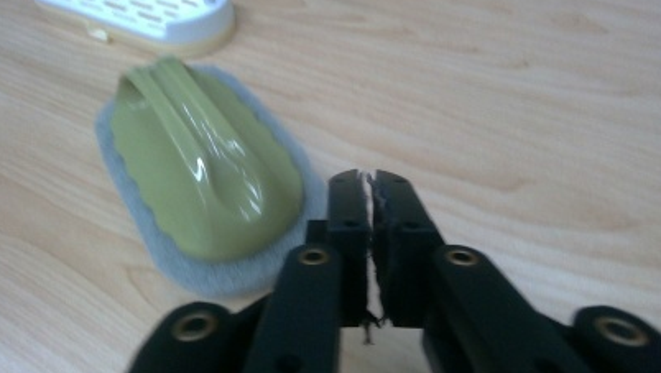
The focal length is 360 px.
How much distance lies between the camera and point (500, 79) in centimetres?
23.0

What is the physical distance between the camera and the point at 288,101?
0.217m

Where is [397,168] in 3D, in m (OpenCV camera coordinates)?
(0.036, -0.010, 0.192)

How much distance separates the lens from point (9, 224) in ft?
0.560

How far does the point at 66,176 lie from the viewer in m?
0.186

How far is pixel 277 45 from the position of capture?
24.8 cm

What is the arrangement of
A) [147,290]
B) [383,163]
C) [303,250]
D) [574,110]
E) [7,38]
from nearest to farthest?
[303,250]
[147,290]
[383,163]
[574,110]
[7,38]

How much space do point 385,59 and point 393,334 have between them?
0.173 m

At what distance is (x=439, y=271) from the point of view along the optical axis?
0.068 m

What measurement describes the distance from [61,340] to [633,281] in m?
0.246

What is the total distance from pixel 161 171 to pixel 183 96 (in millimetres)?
33

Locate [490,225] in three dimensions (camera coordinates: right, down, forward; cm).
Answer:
(7.8, 1.9, 17.4)

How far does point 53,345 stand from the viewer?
142 millimetres

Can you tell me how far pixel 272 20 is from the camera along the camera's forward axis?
0.867 ft

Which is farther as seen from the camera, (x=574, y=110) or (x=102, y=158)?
(x=574, y=110)

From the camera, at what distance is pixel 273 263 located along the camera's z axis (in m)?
0.144

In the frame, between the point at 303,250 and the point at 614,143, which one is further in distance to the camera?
the point at 614,143

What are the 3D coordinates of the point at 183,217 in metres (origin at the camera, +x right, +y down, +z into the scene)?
(-0.057, 0.012, 0.138)

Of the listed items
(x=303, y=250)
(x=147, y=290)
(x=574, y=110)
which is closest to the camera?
(x=303, y=250)

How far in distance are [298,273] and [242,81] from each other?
0.614 feet

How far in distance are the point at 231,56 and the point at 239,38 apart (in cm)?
2.0

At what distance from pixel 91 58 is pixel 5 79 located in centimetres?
5.2

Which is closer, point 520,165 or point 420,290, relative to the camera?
point 420,290
